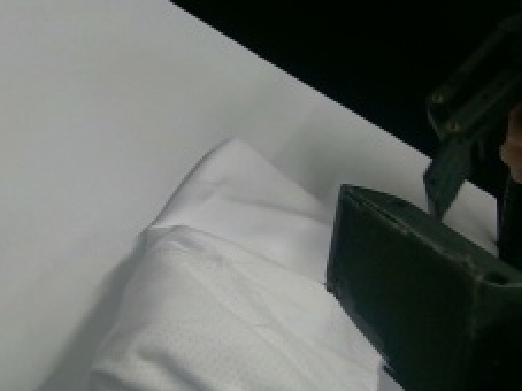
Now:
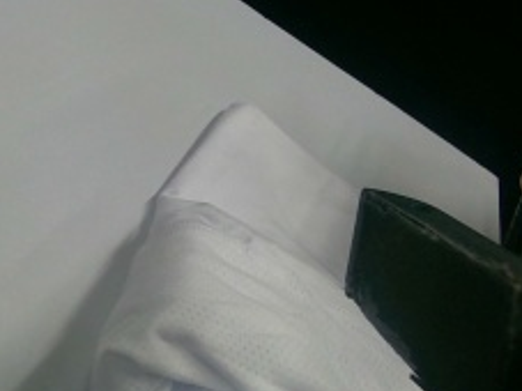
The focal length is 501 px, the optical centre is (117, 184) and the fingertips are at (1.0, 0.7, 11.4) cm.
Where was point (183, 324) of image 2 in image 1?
[159, 344]
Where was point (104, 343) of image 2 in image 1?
[93, 364]
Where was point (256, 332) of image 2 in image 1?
[228, 345]
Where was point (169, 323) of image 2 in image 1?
[146, 343]
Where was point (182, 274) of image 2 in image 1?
[163, 298]
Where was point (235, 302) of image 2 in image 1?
[209, 319]
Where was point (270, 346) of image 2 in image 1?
[242, 357]
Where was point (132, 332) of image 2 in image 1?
[114, 353]
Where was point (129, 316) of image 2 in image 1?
[114, 338]
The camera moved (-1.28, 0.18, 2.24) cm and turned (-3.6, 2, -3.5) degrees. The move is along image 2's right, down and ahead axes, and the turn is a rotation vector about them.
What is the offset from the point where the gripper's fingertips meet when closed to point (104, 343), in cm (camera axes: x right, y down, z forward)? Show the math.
Same point in image 1: (93, 364)
Lens distortion: small
Without the rotation = (93, 364) rotated by (3.6, -2, 3.5) degrees = (66, 327)
Shift in x = 66 - 104 = -38 px
Pixels from centre = 66 - 117 = -51 px
Depth = (focal length × move right - pixels from centre × move ahead) / shift = (501 × (-1.28) - (-51) × 2.24) / (-38) = (-641.28 - (-114.24)) / (-38) = -527.04 / (-38) = 13.9 cm
Right of the camera = (x - centre x) × depth / focal length = (104 - 117) × 13.9 / 501 = -0.4 cm
Down from the camera = (y - centre y) × depth / focal length = (343 - 184) × 13.9 / 501 = 4.4 cm
Offset = (right, down, depth) - fingertips = (-0.4, 4.4, 13.9) - (1.0, 0.7, 11.4) = (-1.4, 3.7, 2.5) cm
Between the fingers? no
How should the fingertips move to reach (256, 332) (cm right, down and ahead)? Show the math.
Same point in image 1: (228, 345)
Lens distortion: small
Without the rotation = (228, 345) rotated by (3.6, -2, 3.5) degrees = (199, 316)
Shift in x = 199 - 256 = -57 px
Pixels from centre = 199 - 117 = 82 px
Depth = (focal length × move right - pixels from centre × move ahead) / shift = (501 × (-1.28) - 82 × 2.24) / (-57) = (-641.28 - 183.68) / (-57) = -824.96 / (-57) = 14.5 cm
Right of the camera = (x - centre x) × depth / focal length = (256 - 117) × 14.5 / 501 = 4.0 cm
Down from the camera = (y - centre y) × depth / focal length = (332 - 184) × 14.5 / 501 = 4.3 cm
Offset = (right, down, depth) - fingertips = (4.0, 4.3, 14.5) - (1.0, 0.7, 11.4) = (3.0, 3.6, 3.1) cm
Between the fingers? no
